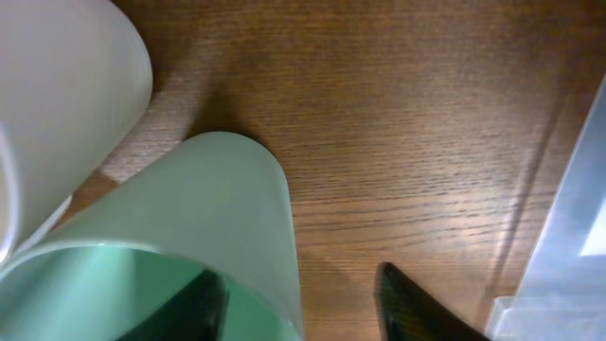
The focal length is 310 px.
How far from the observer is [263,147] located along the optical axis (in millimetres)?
139

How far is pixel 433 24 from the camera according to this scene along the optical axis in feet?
0.377

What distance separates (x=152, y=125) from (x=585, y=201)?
0.682ft

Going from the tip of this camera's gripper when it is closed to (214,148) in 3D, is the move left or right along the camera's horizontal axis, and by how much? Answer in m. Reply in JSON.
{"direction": "left", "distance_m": 0.032}

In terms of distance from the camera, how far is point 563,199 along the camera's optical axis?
14.7cm

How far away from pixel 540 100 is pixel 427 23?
0.198 feet

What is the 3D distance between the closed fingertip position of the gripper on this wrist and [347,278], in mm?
94

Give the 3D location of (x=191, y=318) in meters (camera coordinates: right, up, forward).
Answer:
(-0.025, -0.033, 0.068)

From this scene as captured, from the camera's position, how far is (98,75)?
80 millimetres

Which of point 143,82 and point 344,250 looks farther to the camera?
point 344,250

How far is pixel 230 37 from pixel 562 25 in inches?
4.95

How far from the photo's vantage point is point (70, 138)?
0.068 m

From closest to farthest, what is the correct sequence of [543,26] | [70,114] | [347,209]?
[70,114]
[543,26]
[347,209]

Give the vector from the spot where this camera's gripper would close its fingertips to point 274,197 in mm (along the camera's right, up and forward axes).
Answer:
(-9, 25, 12)

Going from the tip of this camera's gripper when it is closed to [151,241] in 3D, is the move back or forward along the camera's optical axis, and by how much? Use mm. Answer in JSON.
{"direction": "back", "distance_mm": 38}

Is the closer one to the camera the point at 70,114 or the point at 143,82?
the point at 70,114

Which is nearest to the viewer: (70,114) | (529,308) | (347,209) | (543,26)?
(70,114)

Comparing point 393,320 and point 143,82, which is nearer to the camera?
point 393,320

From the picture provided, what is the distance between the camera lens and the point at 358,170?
0.146 m

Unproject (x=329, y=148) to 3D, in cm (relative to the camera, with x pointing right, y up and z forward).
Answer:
(1.2, 1.1, 14.1)

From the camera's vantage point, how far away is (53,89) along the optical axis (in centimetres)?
6.2

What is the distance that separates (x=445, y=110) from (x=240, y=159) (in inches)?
3.49

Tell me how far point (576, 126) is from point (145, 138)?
192 mm

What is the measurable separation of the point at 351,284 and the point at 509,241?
9.0 centimetres

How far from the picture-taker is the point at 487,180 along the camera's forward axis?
0.147 metres

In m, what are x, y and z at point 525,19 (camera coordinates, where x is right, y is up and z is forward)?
(0.083, 0.057, 0.114)

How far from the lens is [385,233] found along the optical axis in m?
0.164
